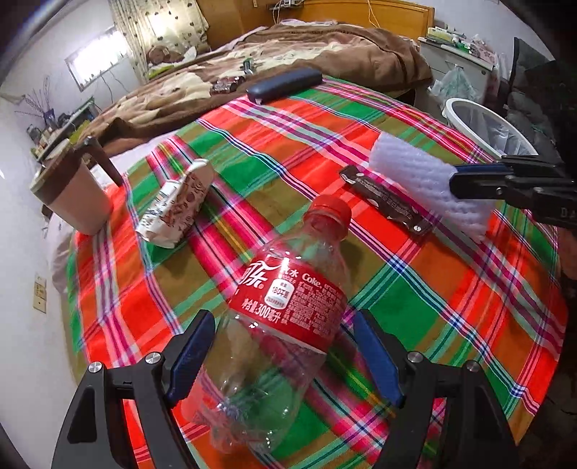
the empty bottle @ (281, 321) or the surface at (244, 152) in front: The empty bottle @ (281, 321).
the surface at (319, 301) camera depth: 99 mm.
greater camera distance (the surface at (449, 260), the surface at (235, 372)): The surface at (449, 260).
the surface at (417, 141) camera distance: 208 mm.
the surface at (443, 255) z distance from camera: 145 mm.
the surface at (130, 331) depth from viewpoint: 154 mm.
